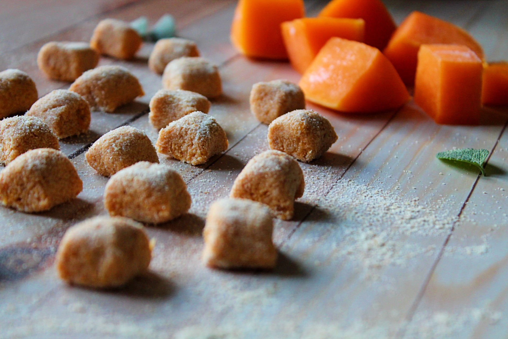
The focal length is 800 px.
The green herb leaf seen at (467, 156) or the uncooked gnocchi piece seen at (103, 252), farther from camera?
The green herb leaf

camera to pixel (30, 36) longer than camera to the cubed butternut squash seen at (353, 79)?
Yep

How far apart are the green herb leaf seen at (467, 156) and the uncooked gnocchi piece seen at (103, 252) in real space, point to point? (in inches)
5.6 in

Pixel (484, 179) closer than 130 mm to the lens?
Nope

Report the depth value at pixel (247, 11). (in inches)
15.5 in

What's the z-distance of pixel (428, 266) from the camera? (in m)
0.241 m

